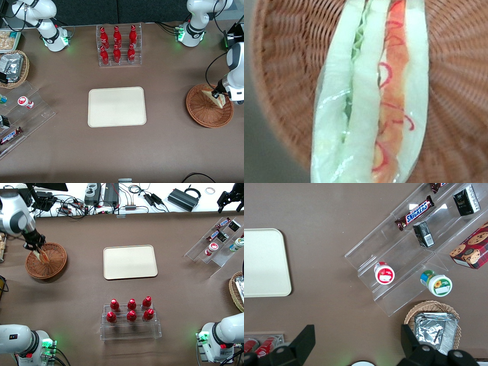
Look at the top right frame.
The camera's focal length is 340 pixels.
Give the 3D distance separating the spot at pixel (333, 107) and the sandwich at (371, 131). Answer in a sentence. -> My estimate is 2.0 centimetres.
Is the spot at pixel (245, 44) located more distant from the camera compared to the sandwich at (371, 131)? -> yes
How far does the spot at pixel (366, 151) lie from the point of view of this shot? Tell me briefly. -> Maybe 13.7 centimetres.
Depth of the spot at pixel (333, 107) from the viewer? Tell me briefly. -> About 14.9 centimetres from the camera.
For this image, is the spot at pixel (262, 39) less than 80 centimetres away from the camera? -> yes
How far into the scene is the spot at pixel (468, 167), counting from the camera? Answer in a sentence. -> The depth is 32.3 centimetres.
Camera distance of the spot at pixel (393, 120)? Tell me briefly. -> Around 14.7 centimetres.
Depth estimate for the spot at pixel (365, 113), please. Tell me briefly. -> Roughly 14.7 centimetres.
